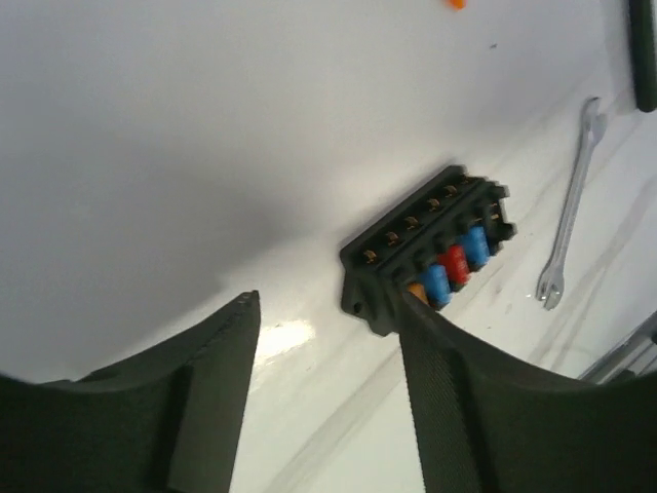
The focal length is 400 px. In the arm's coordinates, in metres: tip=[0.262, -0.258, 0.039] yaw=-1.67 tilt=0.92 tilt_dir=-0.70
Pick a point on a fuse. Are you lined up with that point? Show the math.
Fuse: at (434, 279)
Spot straight below the gripper: (276, 282)
Gap right in the picture ≈ 0.067 m
Gap up in the picture ≈ -0.002 m
Picture right, in the arm's axes = (cos(yaw), sin(yaw)) = (cos(-1.67), sin(-1.67)) = (-0.099, -0.995)
Picture up, in the arm's axes = (-sin(yaw), cos(yaw)) = (0.995, -0.099)
Move = gap right × picture right + gap up × picture up = 0.067 × (-0.099, -0.995) + (-0.002) × (0.995, -0.099) = (-0.009, -0.066) m
Target = tip + move = (0.262, -0.258) + (-0.009, -0.066) = (0.253, -0.324) m
Length of the move = √((-0.009)² + (-0.066)²) = 0.067 m
Lined up (within 0.02 m)? 0.067 ≥ 0.02, so no
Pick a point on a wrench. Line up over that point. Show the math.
Wrench: at (593, 122)
Spot straight below the gripper: (276, 282)
Gap right in the picture ≈ 0.286 m
Gap up in the picture ≈ 0.089 m
Picture right, in the arm's axes = (cos(yaw), sin(yaw)) = (cos(-1.67), sin(-1.67)) = (-0.099, -0.995)
Picture up, in the arm's axes = (-sin(yaw), cos(yaw)) = (0.995, -0.099)
Move = gap right × picture right + gap up × picture up = 0.286 × (-0.099, -0.995) + 0.089 × (0.995, -0.099) = (0.060, -0.293) m
Target = tip + move = (0.262, -0.258) + (0.060, -0.293) = (0.322, -0.551) m
Length of the move = √(0.060² + (-0.293)²) = 0.299 m
Already lined up (within 0.02 m)? 0.299 ≥ 0.02, so no
